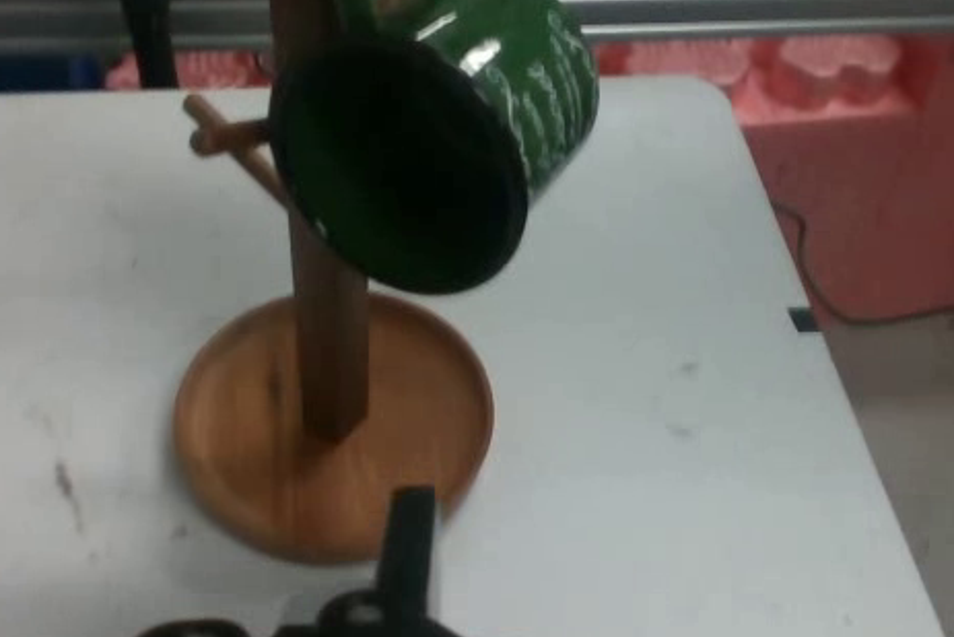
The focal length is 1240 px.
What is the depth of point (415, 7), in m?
0.390
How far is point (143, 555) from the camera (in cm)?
55.1
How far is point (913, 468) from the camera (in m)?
1.342
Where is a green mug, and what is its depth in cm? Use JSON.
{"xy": [421, 132], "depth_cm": 46.7}
